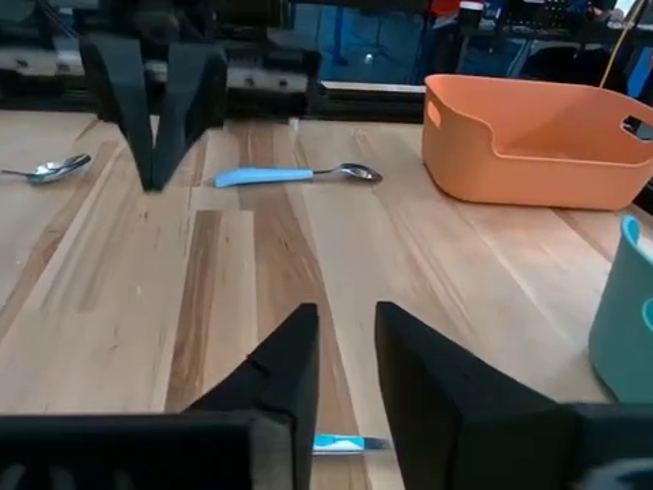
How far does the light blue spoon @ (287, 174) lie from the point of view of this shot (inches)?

15.6 inches.

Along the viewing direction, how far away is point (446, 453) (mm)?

64 millimeters.

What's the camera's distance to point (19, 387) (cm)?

20.0 centimeters.

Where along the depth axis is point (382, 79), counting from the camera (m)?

3.502 meters.

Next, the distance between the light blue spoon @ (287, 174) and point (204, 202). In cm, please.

8.0 centimeters.

